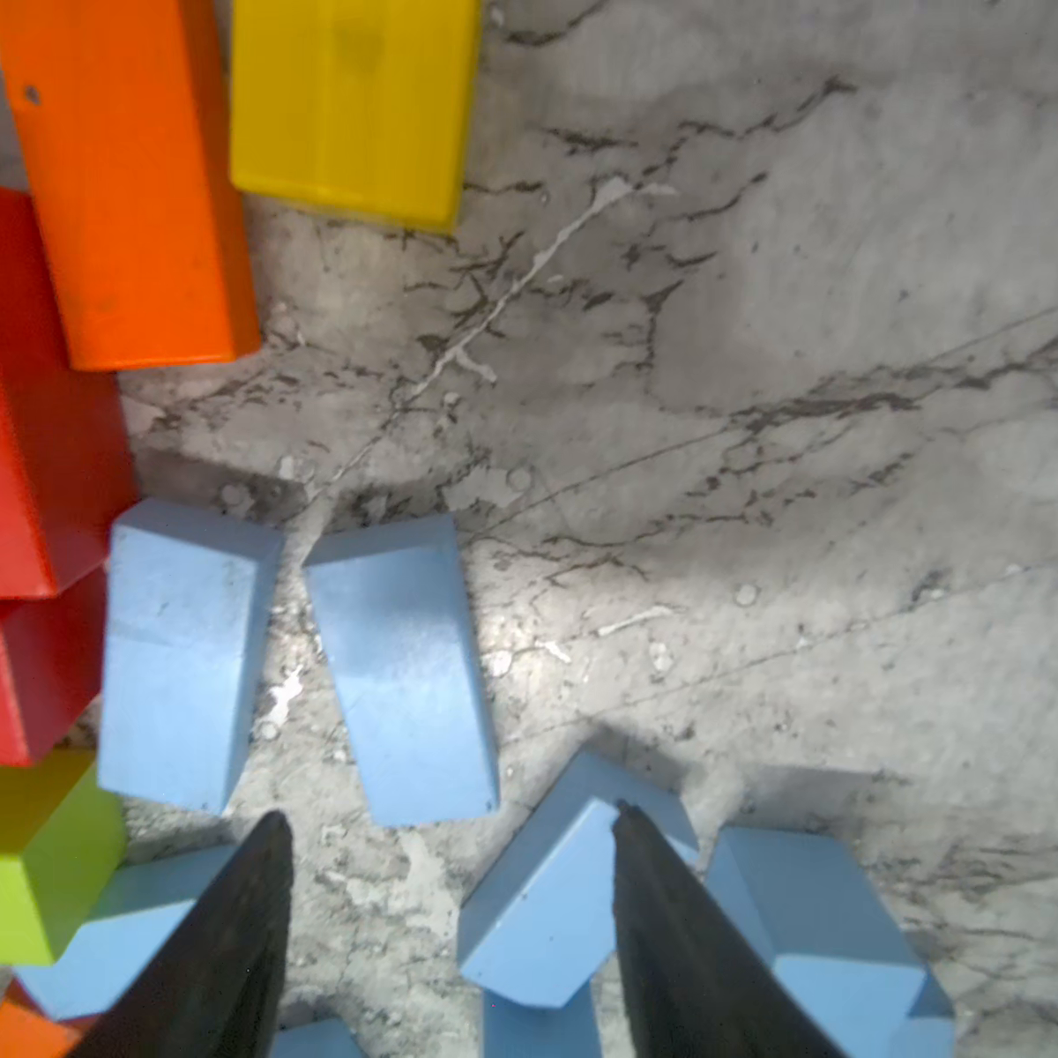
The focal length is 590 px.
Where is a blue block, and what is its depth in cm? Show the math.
Location: (538, 931)
Endpoints: (495, 993), (651, 785)
Size in the image = √((651 - 495)² + (993 - 785)²) = 260 px
Real size ≈ 6.3 cm
Depth = focal length · real size / size in the image = 590 · 6.3 / 260 = 14.3 cm
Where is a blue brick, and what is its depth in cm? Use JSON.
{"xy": [190, 560], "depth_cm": 11.1}
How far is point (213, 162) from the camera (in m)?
0.09
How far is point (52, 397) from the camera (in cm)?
9.9
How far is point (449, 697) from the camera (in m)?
0.12
